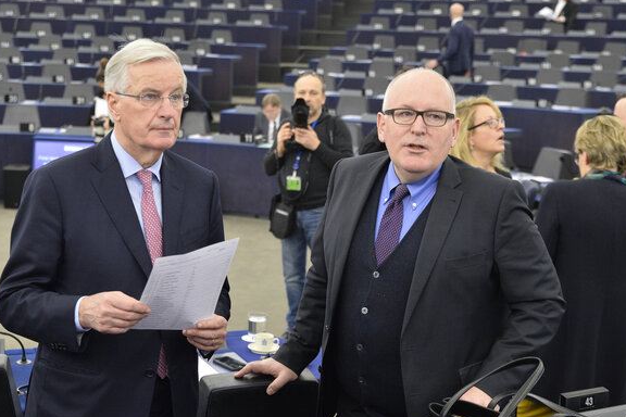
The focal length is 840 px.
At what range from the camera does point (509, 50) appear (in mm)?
12635

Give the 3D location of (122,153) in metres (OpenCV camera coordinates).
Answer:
(-0.44, -0.13, 1.94)

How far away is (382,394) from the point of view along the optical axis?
1.86 metres

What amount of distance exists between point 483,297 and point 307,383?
0.43 metres

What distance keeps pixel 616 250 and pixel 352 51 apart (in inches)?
393

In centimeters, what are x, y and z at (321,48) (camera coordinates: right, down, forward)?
(14, -280, 1479)

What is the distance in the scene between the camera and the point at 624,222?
118 inches

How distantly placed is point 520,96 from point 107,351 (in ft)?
28.8

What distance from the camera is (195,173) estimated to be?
6.73 feet

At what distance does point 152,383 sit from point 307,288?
17.2 inches

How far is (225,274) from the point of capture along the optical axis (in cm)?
195

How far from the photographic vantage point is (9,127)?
8.26 meters

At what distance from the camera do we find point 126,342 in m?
1.88

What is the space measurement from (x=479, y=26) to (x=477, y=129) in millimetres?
11657

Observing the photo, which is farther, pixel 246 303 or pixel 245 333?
pixel 246 303

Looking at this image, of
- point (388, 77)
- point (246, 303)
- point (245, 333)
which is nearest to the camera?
point (245, 333)

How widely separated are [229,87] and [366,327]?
413 inches

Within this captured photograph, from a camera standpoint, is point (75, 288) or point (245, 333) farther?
point (245, 333)

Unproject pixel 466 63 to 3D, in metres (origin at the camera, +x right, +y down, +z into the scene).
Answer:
(1.93, -1.82, 10.69)

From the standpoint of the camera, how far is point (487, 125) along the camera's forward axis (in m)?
3.13

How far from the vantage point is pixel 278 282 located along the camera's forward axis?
6164 mm

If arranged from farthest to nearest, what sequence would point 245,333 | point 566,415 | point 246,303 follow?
point 246,303 > point 245,333 > point 566,415

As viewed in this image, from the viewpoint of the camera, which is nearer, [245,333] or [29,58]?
[245,333]
